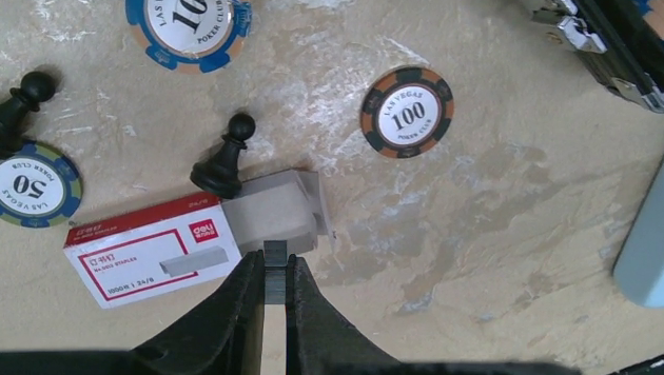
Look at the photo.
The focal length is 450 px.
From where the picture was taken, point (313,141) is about 19 centimetres away.
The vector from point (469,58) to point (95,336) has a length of 22 centimetres.
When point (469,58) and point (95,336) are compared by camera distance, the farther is point (95,336).
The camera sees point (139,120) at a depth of 17 centimetres.
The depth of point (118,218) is 19 centimetres.
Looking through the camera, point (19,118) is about 15 centimetres away.
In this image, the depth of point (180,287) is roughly 20 centimetres.
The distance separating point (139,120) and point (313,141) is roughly 7 centimetres.
